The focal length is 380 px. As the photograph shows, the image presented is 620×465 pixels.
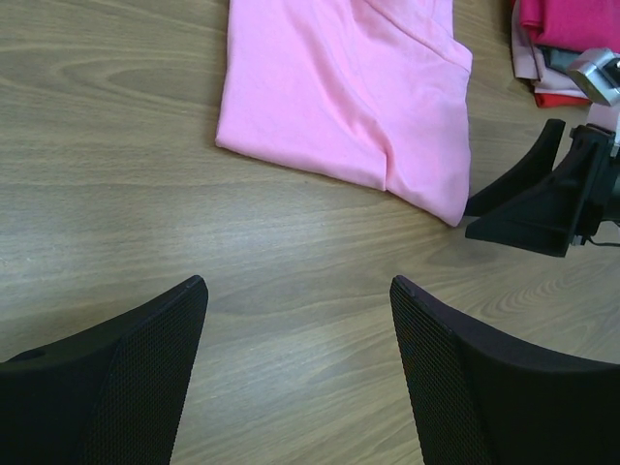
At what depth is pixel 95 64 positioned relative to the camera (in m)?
0.221

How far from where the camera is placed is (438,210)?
1.197 feet

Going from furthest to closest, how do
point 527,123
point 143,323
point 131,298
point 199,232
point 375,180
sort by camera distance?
point 527,123, point 375,180, point 199,232, point 131,298, point 143,323

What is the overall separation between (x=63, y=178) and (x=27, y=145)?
2.3 centimetres

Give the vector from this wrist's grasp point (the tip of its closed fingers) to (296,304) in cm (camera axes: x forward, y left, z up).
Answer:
(12.9, 0.5, -3.1)

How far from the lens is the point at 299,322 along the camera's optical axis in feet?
0.909

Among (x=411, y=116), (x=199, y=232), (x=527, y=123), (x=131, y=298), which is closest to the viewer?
(x=131, y=298)

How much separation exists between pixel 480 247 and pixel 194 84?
0.332 meters

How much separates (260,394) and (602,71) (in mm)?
350

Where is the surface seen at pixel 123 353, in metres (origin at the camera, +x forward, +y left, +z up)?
(0.085, 0.043, -0.026)

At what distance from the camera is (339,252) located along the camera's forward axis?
1.003 feet

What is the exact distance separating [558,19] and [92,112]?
534 millimetres

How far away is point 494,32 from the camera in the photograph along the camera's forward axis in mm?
499

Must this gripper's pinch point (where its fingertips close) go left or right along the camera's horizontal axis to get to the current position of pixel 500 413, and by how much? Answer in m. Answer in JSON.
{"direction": "right", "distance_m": 0.038}

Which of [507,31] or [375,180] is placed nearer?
[375,180]

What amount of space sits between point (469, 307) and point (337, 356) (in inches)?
6.93

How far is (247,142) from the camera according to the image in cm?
26.1

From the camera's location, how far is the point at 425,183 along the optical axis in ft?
1.159

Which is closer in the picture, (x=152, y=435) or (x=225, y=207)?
(x=152, y=435)

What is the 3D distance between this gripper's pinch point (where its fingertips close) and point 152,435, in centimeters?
7.0

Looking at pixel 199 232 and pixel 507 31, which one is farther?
pixel 507 31

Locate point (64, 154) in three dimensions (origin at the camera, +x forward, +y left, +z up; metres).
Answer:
(0.207, 0.137, 0.045)

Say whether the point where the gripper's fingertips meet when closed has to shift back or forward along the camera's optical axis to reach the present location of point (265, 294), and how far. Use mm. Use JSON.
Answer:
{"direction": "forward", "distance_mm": 115}

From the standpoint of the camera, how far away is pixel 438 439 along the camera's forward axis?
0.313 feet

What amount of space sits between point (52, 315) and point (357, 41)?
1.036 ft

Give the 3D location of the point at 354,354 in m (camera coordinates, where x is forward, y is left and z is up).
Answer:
(0.301, -0.033, -0.093)

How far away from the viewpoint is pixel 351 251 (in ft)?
1.027
